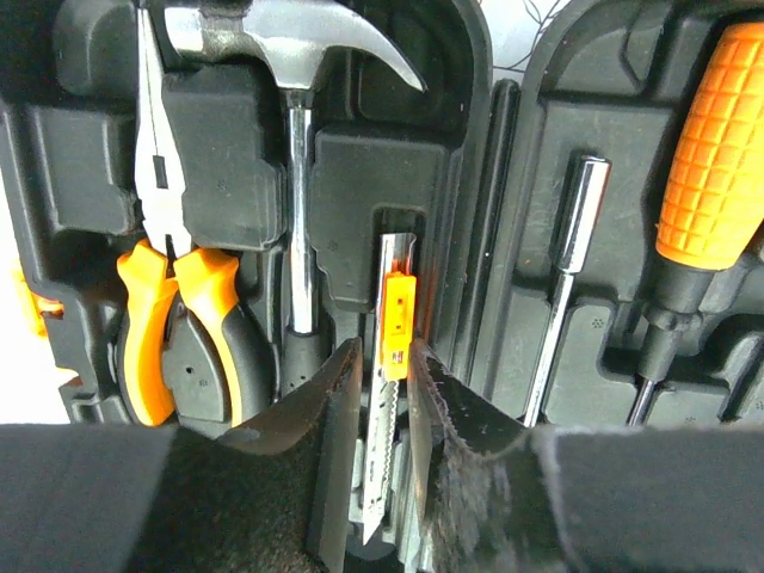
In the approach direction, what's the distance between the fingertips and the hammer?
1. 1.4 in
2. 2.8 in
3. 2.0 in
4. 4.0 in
3. 2.0 in
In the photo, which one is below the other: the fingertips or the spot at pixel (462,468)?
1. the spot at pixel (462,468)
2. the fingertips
1. the spot at pixel (462,468)
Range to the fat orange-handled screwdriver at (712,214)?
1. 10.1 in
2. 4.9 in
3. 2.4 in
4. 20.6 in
2. 4.9 in
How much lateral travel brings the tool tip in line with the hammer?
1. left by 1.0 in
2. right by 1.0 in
1. left by 1.0 in
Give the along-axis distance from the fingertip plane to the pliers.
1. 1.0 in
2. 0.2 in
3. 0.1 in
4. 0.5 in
1. 1.0 in
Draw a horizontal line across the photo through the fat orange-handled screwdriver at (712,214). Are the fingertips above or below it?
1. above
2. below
2. below
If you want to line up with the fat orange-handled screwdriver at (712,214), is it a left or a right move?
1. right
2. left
1. right
